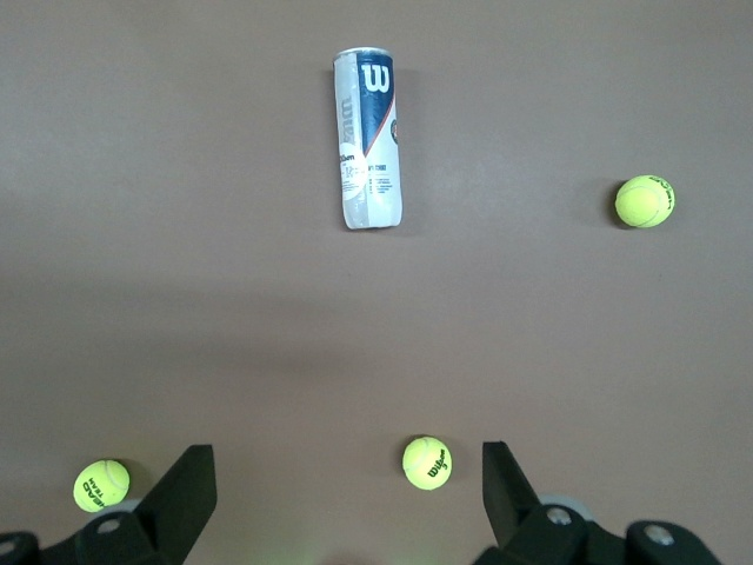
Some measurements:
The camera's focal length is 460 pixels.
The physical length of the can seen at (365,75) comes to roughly 210 mm.
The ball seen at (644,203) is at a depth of 567 mm.
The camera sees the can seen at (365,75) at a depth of 535 mm.
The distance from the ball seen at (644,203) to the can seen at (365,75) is 379 mm.
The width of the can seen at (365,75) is 71 mm.
